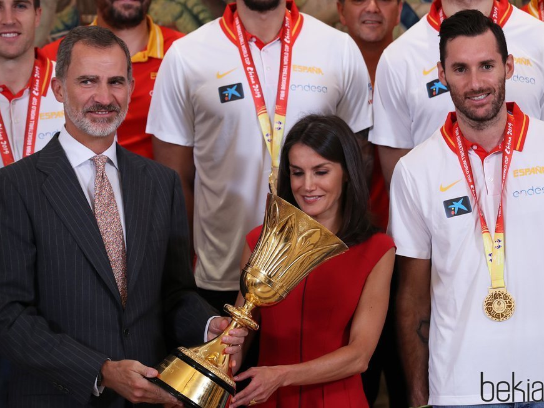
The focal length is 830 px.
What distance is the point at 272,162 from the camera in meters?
3.58

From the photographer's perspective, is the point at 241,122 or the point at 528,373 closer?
the point at 528,373

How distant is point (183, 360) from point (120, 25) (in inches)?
92.5

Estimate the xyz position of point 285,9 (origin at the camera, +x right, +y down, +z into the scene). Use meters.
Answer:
(0.06, -0.88, 3.75)

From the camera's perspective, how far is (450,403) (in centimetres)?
287

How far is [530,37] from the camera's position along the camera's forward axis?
11.6 ft

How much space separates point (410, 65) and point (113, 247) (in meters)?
1.62

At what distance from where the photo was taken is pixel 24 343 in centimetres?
248

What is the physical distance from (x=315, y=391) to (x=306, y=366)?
192mm

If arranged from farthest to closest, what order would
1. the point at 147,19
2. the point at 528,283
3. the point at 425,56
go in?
the point at 147,19, the point at 425,56, the point at 528,283

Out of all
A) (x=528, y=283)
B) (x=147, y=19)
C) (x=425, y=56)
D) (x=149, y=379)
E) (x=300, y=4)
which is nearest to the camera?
(x=149, y=379)

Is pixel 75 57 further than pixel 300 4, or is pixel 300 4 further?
pixel 300 4

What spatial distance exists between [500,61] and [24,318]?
186cm

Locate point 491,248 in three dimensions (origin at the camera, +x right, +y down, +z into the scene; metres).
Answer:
(0.75, 0.15, 2.85)

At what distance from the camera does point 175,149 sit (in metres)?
3.79

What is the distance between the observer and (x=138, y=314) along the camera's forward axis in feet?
8.72

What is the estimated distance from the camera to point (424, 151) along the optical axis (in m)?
3.01

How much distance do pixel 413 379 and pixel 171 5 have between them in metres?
3.15

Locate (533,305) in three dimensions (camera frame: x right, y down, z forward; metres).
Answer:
(0.90, 0.35, 2.83)

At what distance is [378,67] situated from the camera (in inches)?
146

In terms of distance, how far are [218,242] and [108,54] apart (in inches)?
49.5

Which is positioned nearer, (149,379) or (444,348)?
(149,379)

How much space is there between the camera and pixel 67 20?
206 inches
